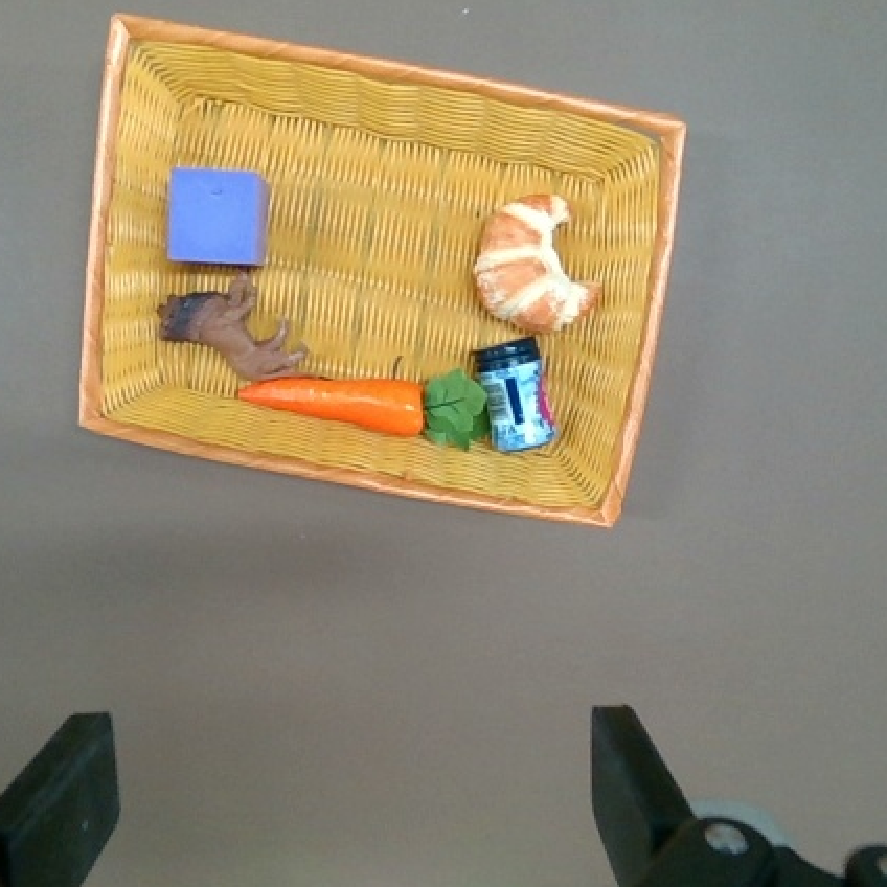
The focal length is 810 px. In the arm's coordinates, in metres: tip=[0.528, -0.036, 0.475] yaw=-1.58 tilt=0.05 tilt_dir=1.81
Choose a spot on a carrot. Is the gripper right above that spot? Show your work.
Carrot: at (385, 406)
Where the gripper would land: (416, 431)
Offset right in the picture ≈ -0.023 m
Offset up in the picture ≈ 0.018 m
Picture right, in the arm's axes = (cos(yaw), sin(yaw)) = (cos(-1.58), sin(-1.58)) = (-0.009, -1.000)
Picture up, in the arm's axes = (-sin(yaw), cos(yaw)) = (1.000, -0.009)
Move = offset right × picture right + offset up × picture up = -0.023 × (-0.009, -1.000) + 0.018 × (1.000, -0.009) = (0.018, 0.023) m
Target = tip + move = (0.528, -0.036) + (0.018, 0.023) = (0.546, -0.013) m
Length of the move = √(0.018² + 0.023²) = 0.029 m
Lined up (within 0.02 m)? 0.029 ≥ 0.02, so no
